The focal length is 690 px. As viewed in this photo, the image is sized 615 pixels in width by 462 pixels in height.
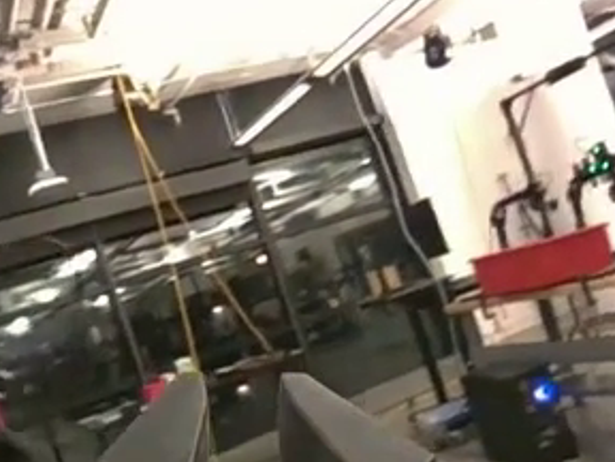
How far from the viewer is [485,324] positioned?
4262mm

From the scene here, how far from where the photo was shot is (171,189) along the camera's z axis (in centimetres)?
516.6

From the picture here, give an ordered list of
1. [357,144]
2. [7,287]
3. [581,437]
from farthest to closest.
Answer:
[357,144] → [7,287] → [581,437]

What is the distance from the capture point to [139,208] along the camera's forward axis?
198.61 inches

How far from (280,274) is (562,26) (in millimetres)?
2548

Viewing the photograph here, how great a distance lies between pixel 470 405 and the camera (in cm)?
378.4

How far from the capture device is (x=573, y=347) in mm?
3482

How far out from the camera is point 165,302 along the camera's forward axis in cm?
494.7

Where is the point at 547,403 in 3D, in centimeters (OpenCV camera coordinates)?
(112.9, 82.9, 351.8)

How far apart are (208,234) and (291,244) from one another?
2.121ft

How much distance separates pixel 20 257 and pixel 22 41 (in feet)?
5.268

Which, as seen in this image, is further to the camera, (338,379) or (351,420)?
(338,379)

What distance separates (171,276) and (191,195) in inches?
25.13

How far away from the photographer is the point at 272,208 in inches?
212.38

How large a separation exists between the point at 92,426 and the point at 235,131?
245.4 centimetres

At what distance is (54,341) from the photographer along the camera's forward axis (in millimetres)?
4613

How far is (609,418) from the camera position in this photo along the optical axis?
3.629 metres

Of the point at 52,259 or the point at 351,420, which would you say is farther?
the point at 52,259

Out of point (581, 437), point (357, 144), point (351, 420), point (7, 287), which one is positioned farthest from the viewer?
point (357, 144)

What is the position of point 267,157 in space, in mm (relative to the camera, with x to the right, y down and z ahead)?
(-326, -566, 5489)

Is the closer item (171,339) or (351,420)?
(351,420)

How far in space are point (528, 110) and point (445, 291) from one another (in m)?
1.261

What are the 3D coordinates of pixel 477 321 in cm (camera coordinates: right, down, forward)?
(96.9, 53.8, 427.6)
